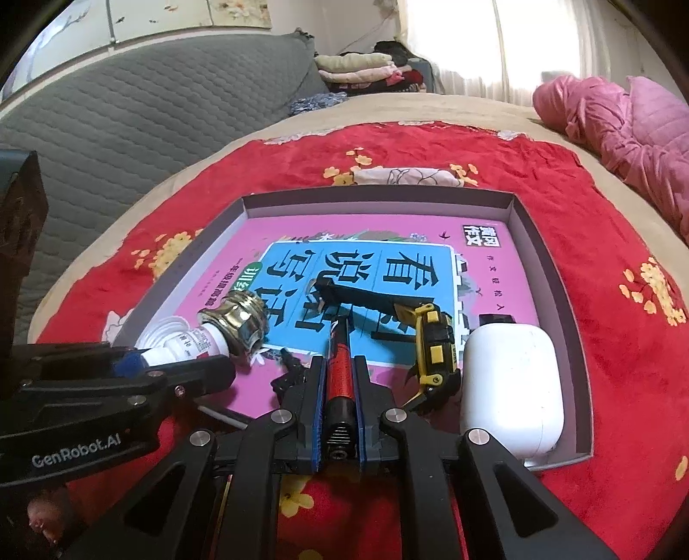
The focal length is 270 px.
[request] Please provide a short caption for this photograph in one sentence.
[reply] A black gripper reaches into a shallow tray of small items resting on a bed.
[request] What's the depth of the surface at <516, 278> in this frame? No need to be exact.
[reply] ~16 cm.
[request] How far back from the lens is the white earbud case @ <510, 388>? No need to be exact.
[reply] ~8 cm.
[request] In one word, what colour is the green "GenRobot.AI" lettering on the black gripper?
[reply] White
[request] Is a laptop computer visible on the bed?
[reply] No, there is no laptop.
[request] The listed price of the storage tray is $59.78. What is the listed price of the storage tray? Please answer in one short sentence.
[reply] The listed price of the storage tray is $59.78.
